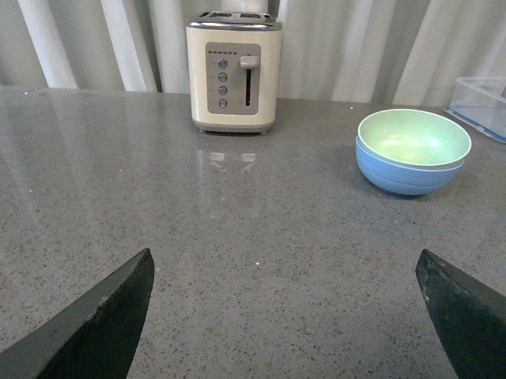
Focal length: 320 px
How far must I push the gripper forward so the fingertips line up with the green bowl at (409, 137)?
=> ~36.3 cm
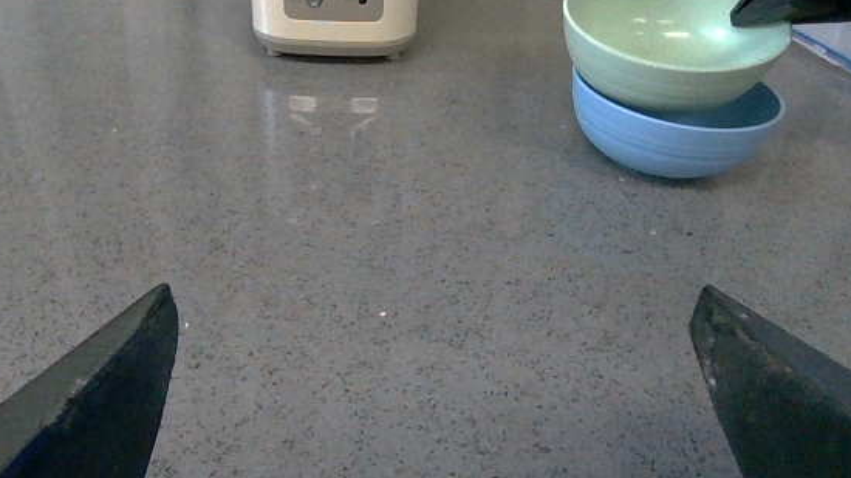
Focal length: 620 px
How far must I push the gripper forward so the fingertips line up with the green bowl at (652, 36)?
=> ~36.9 cm
